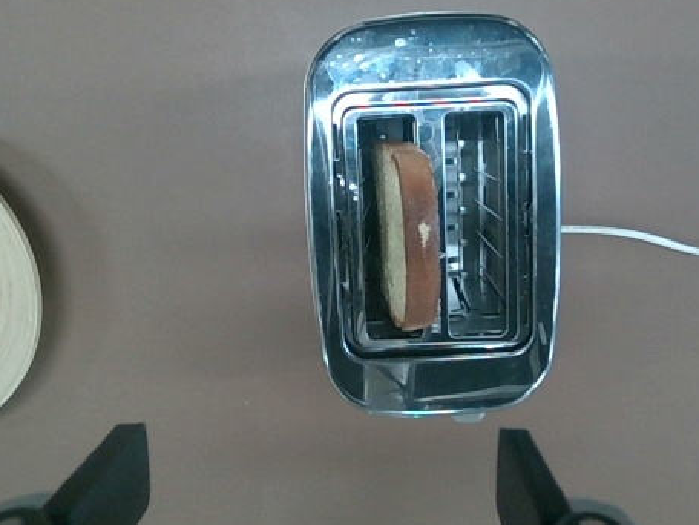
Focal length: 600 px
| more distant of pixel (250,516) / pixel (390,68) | Pixel (250,516). |
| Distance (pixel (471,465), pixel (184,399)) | 28.8 cm. |
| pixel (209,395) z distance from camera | 59.1 cm. |
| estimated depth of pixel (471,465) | 59.1 cm. |
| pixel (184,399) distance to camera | 59.4 cm. |
